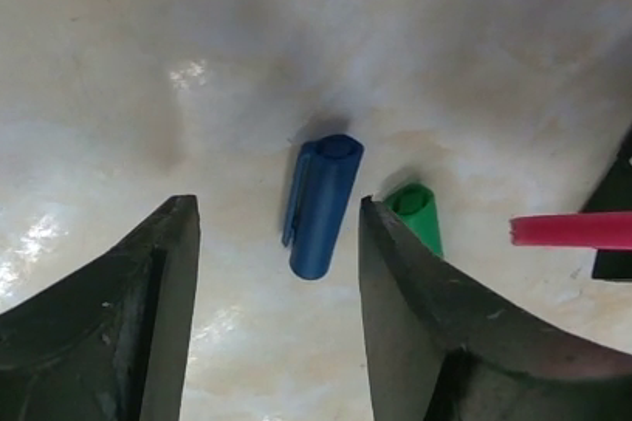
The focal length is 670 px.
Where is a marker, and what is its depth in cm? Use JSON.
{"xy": [330, 155], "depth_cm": 15.5}
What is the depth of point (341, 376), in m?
0.223
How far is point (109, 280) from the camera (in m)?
0.093
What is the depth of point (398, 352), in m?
0.096
